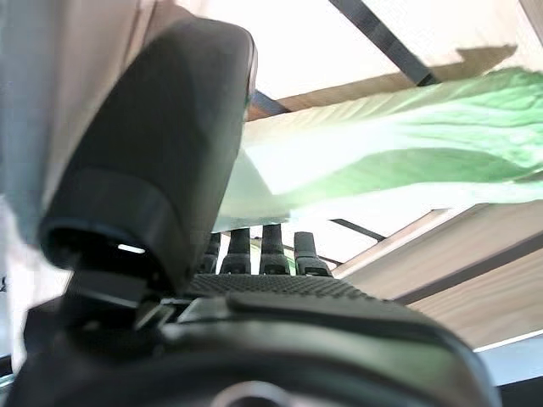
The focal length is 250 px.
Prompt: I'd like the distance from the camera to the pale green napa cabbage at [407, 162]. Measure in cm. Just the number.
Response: 18.0

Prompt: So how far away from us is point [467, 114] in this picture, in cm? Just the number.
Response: 16.5

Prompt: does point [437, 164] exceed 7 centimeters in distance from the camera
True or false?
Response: true

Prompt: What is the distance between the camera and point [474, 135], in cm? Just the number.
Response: 17.0

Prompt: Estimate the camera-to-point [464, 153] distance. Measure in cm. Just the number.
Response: 17.4

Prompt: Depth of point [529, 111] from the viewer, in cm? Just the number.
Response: 16.2

